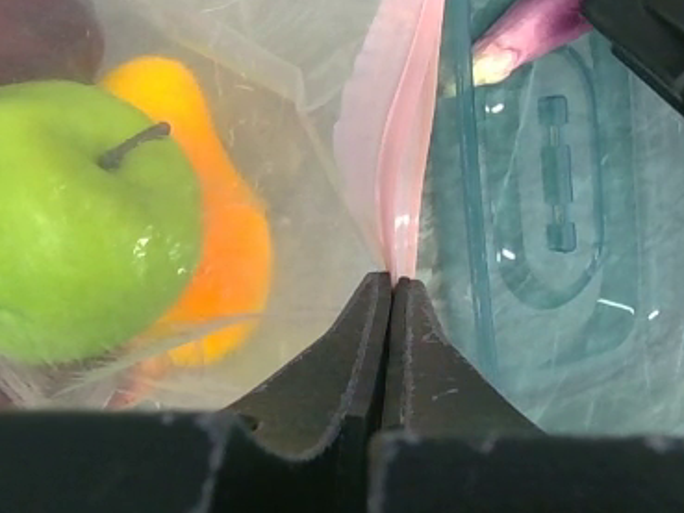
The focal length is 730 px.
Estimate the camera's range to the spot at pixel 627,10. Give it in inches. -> 13.3 in
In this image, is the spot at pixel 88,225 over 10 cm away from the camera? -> yes
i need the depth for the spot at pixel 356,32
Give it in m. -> 0.389 m
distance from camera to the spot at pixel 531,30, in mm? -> 407 mm
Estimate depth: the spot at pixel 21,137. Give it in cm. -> 19.8 cm
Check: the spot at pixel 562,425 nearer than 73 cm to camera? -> yes
